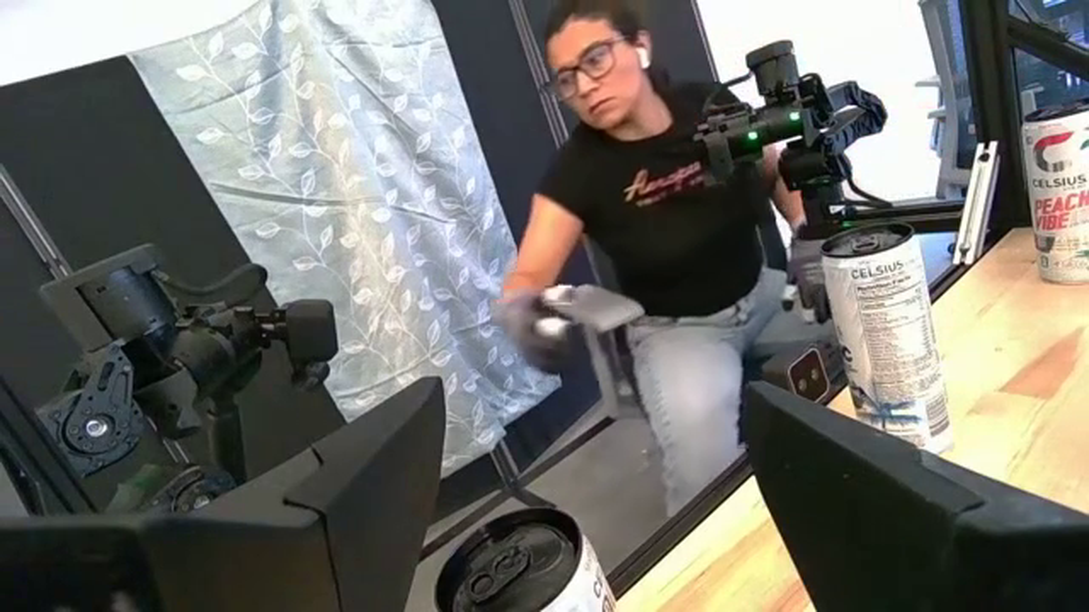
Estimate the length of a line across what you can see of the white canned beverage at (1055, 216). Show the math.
Actual size ≈ 16.2 cm
Edges: (1055, 107), (1055, 281)
Apparent size = 281 - 107 = 174 px
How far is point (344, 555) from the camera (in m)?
0.06
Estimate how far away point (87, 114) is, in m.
1.04
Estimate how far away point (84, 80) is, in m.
1.04
